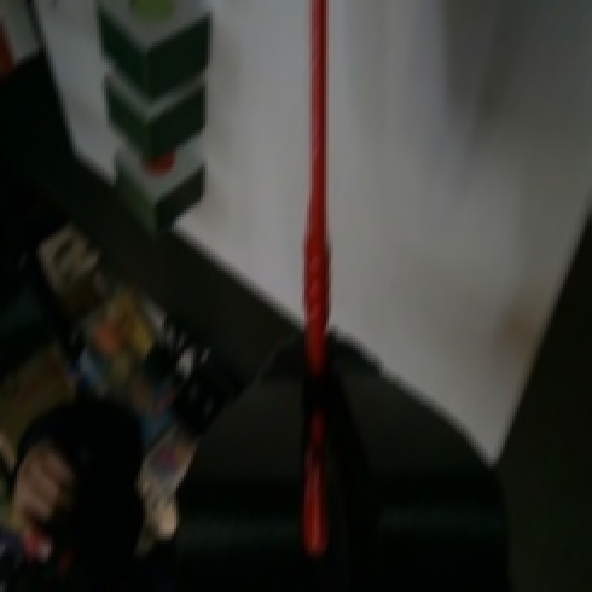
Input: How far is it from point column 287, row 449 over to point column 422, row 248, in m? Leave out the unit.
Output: 0.117
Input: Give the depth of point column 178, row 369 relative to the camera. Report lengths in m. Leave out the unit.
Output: 0.405
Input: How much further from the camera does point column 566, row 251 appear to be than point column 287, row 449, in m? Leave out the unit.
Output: 0.062
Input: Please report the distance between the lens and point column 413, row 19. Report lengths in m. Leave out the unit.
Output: 0.148
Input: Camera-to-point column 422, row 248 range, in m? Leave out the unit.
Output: 0.183
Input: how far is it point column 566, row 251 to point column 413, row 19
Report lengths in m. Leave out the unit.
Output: 0.073
